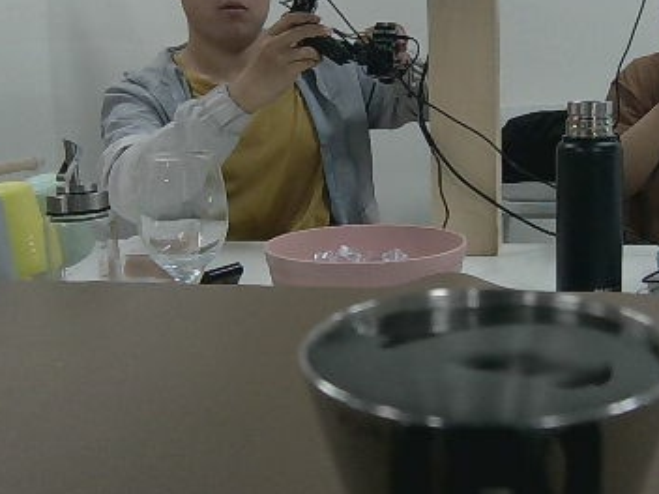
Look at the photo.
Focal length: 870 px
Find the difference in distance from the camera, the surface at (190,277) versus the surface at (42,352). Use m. 0.236 m
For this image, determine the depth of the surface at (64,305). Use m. 0.629 m
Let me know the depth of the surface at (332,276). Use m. 0.755 m
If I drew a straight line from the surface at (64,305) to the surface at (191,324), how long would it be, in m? 0.111 m
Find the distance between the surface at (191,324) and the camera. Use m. 0.572 m
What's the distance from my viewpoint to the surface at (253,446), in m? 0.384 m
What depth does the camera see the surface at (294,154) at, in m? 1.492 m
